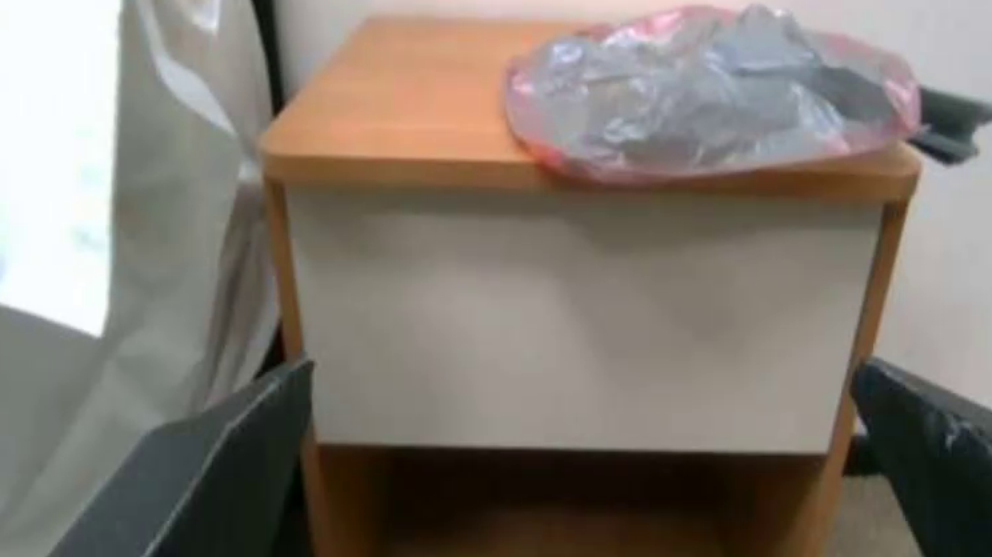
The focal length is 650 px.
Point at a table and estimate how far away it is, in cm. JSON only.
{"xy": [416, 96], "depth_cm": 44.9}
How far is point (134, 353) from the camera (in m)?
0.255
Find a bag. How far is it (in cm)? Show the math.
Position in the image: (708, 96)
Opposite edges: (506, 111), (909, 71)
Apparent size = √((909 - 506)² + (111 - 71)²) = 405 px
True size ≈ 23.5 cm
Depth = focal length · true size / apparent size = 650 · 23.5 / 405 = 37.7 cm
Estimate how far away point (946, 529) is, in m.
0.096
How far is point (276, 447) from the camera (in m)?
0.109
